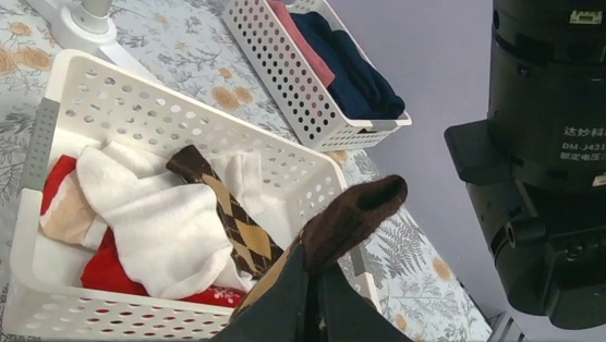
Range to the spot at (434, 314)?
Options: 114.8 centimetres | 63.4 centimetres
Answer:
63.4 centimetres
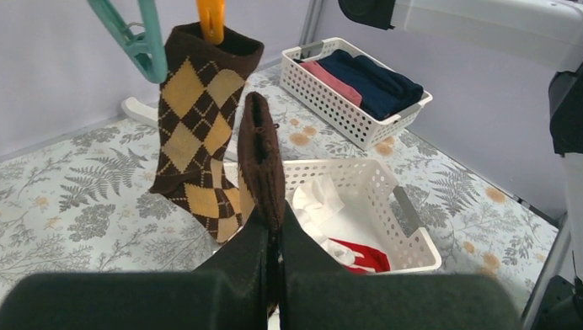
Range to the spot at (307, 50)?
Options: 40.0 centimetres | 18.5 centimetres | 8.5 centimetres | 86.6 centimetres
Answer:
86.6 centimetres
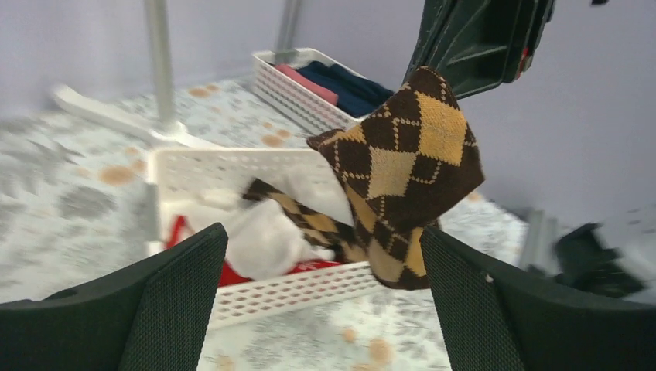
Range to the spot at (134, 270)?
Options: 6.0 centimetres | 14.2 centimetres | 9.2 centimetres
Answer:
9.2 centimetres
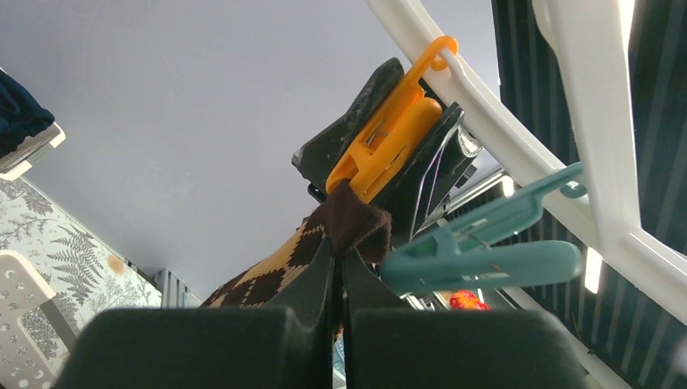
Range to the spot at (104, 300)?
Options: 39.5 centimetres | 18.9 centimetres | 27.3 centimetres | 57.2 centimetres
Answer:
57.2 centimetres
